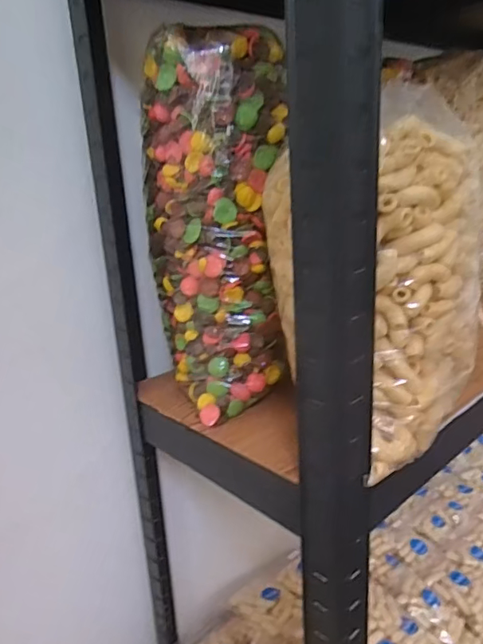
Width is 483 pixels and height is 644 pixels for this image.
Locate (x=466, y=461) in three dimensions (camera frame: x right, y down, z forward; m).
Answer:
(0.456, 0.282, 1.025)

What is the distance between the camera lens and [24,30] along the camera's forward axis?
0.404 meters

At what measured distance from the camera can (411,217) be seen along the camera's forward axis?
1.165ft

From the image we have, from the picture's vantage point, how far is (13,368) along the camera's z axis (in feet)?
1.682

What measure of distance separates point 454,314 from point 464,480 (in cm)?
70.0

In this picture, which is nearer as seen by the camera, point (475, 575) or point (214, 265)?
point (214, 265)

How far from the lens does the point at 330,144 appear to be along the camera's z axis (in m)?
0.300

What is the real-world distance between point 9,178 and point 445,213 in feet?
1.165

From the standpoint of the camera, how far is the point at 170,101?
1.453 feet

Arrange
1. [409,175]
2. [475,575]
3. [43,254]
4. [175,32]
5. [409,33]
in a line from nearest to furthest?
[409,175], [175,32], [43,254], [475,575], [409,33]

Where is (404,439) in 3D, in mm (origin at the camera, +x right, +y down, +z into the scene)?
(122, 88, 377)

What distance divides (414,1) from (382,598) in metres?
0.906

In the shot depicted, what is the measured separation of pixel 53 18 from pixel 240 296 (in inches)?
11.24

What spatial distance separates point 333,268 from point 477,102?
469 mm

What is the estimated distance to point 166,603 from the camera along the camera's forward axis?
0.654 meters

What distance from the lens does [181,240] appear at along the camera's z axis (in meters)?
0.476

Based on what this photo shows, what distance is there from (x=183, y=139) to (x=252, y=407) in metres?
0.257

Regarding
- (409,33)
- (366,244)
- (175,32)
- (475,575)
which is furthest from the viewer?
(409,33)

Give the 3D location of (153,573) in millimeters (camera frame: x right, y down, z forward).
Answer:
(-106, 302, 607)

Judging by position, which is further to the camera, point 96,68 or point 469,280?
point 96,68

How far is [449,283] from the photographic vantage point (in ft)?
1.215

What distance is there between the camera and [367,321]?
1.094ft

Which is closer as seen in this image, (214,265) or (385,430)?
(385,430)
